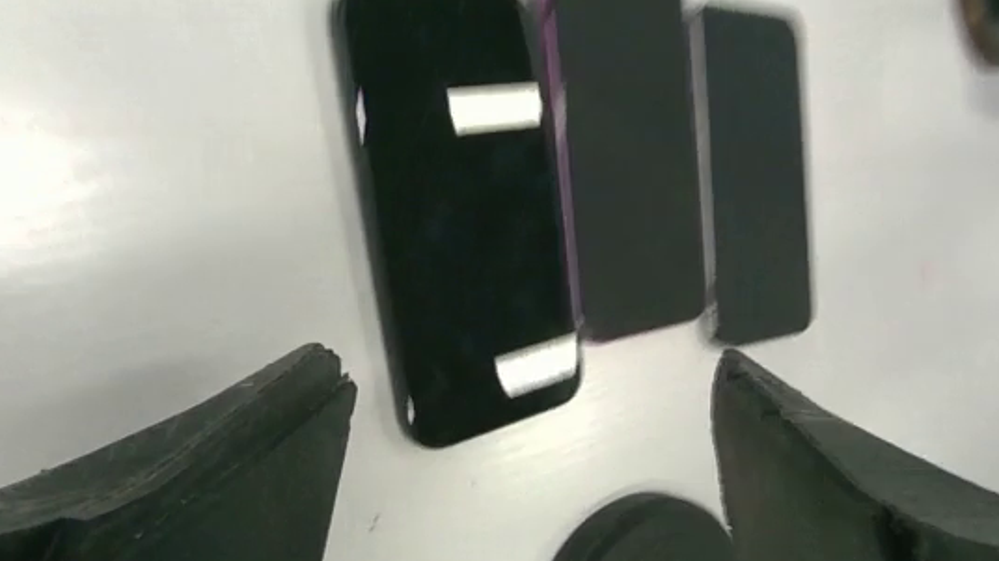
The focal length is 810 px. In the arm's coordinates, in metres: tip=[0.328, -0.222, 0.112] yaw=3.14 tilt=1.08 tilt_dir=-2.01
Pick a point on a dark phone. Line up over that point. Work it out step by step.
Dark phone: pixel (438, 64)
Where the gripper would land: (306, 335)
Gap right in the image ≈ 0.039 m
Gap up in the image ≈ 0.085 m
Image right, in the arm's axes = (cos(yaw), sin(yaw)) = (cos(3.14), sin(3.14)) = (-1.000, 0.002)
Image up, in the arm's axes = (-sin(yaw), cos(yaw)) = (-0.002, -1.000)
Move = gap right · image right + gap up · image up = 0.039 · (-1.000, 0.002) + 0.085 · (-0.002, -1.000) = (-0.039, -0.085) m
Goal = tip + move = (0.328, -0.222) + (-0.039, -0.085) = (0.289, -0.307) m
Length of the move = √((-0.039)² + (-0.085)²) = 0.094 m
Lined up already (within 0.02 m)? 0.094 ≥ 0.02, so no
